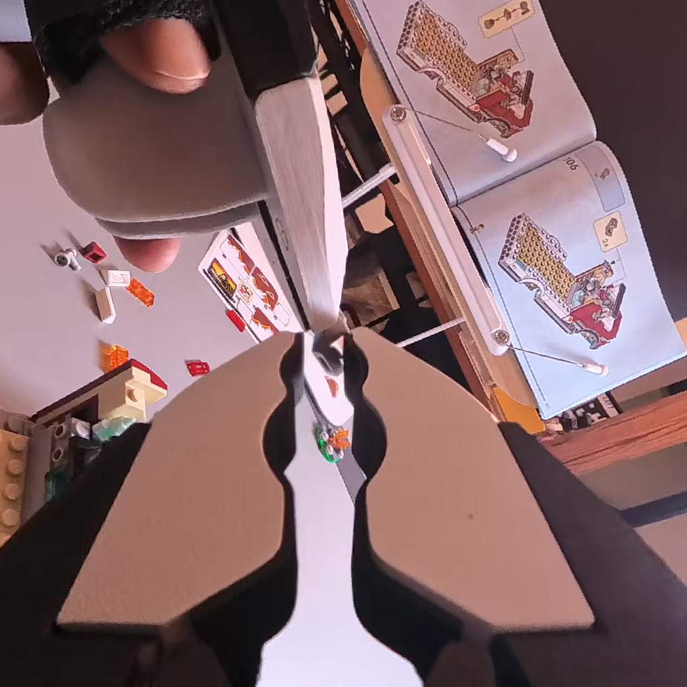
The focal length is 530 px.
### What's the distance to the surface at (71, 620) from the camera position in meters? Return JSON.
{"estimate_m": 0.061}

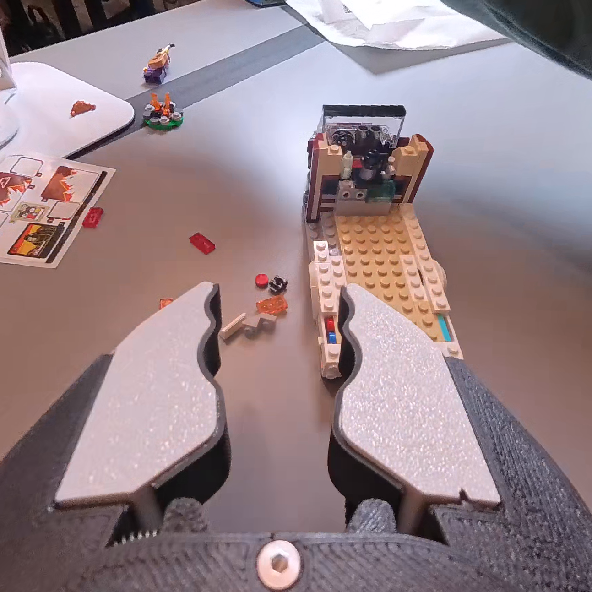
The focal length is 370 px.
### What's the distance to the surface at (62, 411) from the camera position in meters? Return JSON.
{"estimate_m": 0.074}

